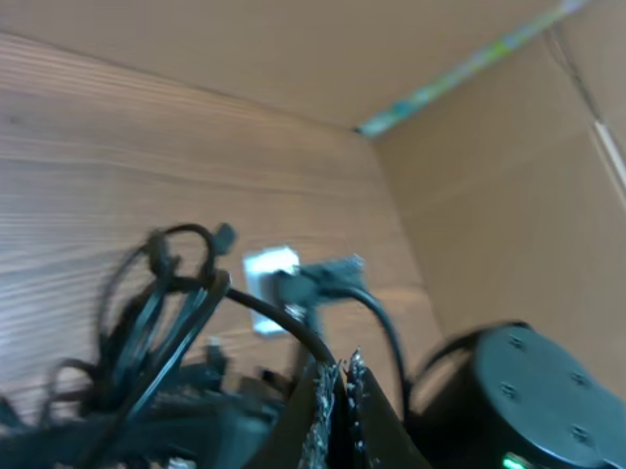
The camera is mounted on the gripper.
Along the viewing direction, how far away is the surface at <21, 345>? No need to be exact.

Depth: 39 cm.

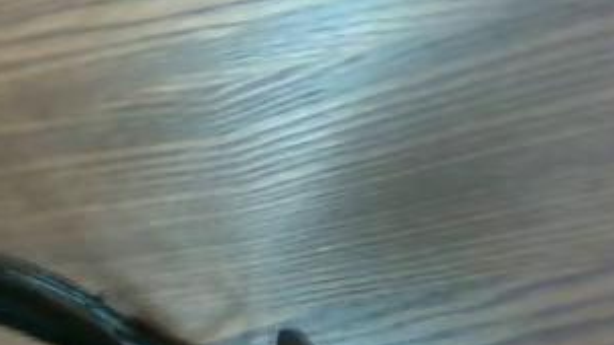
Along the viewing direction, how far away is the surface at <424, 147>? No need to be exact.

Depth: 24 cm.

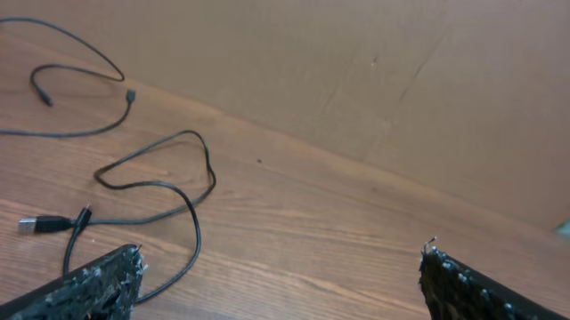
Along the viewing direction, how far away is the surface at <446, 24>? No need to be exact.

Depth: 56 cm.

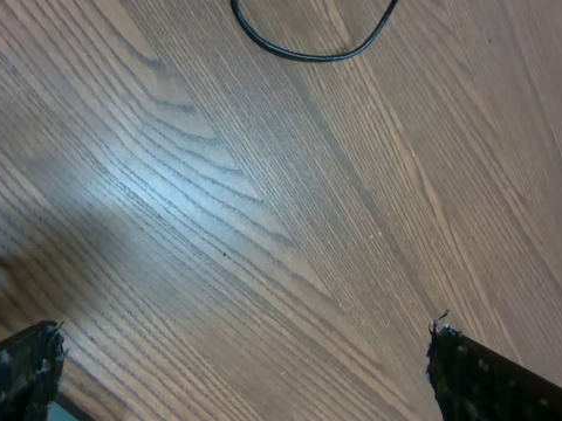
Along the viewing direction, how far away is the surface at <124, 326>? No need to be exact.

Depth: 27 cm.

